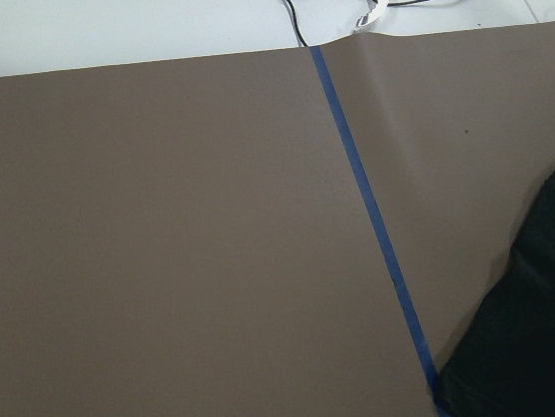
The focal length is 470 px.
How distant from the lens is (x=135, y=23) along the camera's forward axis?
1.791ft

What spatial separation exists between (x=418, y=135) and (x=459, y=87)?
0.257ft

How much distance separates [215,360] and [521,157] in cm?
33.6

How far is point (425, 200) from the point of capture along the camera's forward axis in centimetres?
40.4

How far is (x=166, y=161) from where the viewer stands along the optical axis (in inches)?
14.76

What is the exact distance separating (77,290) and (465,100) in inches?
15.12

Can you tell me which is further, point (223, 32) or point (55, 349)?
point (223, 32)

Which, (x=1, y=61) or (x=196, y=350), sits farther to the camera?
(x=1, y=61)

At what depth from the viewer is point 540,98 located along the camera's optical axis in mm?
473

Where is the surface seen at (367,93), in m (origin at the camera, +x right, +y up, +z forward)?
(0.084, 0.107, 0.435)

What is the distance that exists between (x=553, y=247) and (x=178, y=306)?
0.322 metres

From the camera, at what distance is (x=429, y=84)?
1.487 ft

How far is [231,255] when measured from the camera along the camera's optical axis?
14.03 inches

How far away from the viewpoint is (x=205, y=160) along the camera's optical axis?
381mm

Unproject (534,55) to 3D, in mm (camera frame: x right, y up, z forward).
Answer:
(274, 163, 493)

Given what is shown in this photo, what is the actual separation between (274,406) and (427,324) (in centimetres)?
13.4

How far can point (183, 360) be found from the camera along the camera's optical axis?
0.323 metres

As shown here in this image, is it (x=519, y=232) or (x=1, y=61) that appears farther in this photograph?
(x=1, y=61)

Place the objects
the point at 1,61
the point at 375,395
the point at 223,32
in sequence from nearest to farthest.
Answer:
the point at 375,395, the point at 1,61, the point at 223,32

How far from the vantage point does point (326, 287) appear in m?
0.360

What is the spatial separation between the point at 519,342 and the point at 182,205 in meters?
0.287

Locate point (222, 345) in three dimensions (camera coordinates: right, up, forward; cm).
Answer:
(-3.9, -9.7, 33.1)

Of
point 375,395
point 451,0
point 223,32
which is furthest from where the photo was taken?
point 451,0
